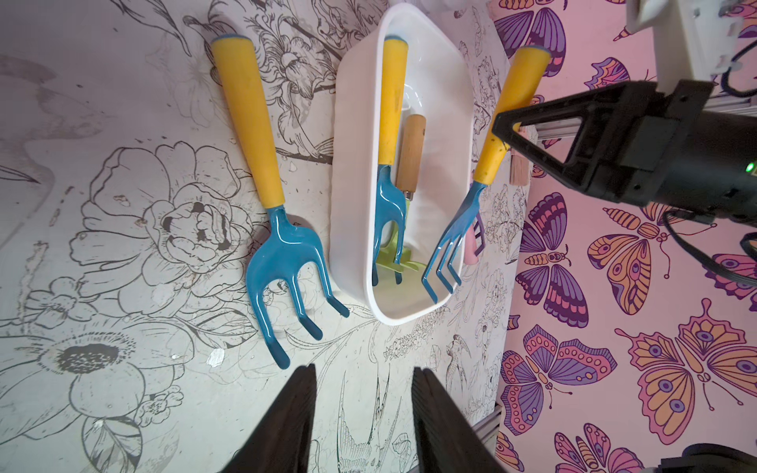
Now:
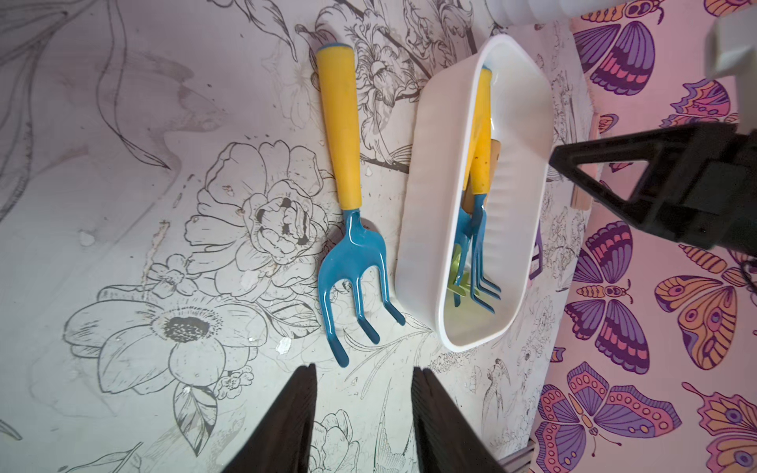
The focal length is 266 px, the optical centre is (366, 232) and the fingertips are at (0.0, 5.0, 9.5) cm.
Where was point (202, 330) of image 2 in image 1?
[109, 356]
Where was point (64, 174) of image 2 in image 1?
out of view
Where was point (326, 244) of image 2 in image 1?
[253, 245]
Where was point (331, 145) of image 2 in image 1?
[241, 142]
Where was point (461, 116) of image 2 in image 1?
[370, 89]
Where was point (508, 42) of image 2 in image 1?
[411, 11]
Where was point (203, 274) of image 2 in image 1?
[102, 295]
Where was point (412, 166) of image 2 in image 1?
[338, 157]
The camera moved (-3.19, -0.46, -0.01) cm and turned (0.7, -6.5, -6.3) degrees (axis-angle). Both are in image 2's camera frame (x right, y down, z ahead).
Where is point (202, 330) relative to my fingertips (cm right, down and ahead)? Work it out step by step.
Same point in image 1: (109, 356)
Lens distortion: small
Without the rotation = (109, 356) rotated by (-0.7, 6.5, 6.3) degrees = (150, 323)
Disparity in x = 150 - 202 = -52 px
Pixels from centre = 150 - 366 = -216 px
Depth = (focal length · move right - pixels from centre · move ahead) / disparity = (266 · (-3.19) - (-216) · (-0.01)) / (-52) = (-848.54 - 2.16) / (-52) = -850.7 / (-52) = 16.4 cm
Right of the camera ≈ -10.1 cm
Down from the camera ≈ 5.7 cm
From the fingertips = (right, down, depth) - fingertips = (-10.1, 5.7, 16.4) - (0.0, 5.0, 9.5) = (-10.1, 0.7, 6.9) cm
Between the fingers? no
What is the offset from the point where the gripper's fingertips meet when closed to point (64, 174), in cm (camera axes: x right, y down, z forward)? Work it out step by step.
Same point in image 1: out of view, so can't triangulate
Depth by eye ≈ 12.0 cm
Right of the camera = (x - centre x) · depth / focal length = (64 - 366) · 12.0 / 266 = -13.6 cm
Down from the camera = (y - centre y) · depth / focal length = (174 - 232) · 12.0 / 266 = -2.6 cm
From the fingertips = (right, down, depth) - fingertips = (-13.6, -2.6, 12.0) - (0.0, 5.0, 9.5) = (-13.6, -7.6, 2.5) cm
Between the fingers? no
